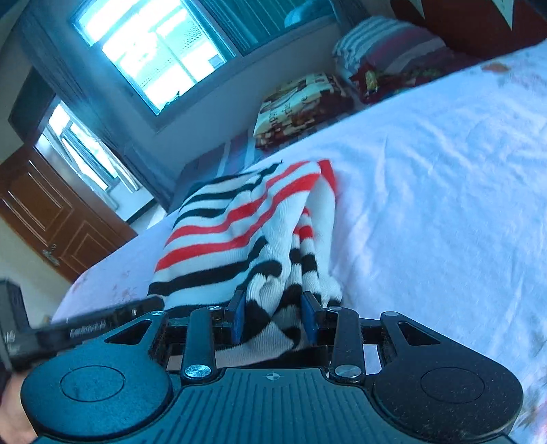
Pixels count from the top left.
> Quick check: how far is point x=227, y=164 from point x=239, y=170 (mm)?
~202 mm
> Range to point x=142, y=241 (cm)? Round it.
~55 cm
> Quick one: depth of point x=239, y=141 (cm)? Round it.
~155 cm
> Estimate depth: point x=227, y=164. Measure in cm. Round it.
~138 cm
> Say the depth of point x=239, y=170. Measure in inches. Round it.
~48 in
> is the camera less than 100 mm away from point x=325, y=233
Nope
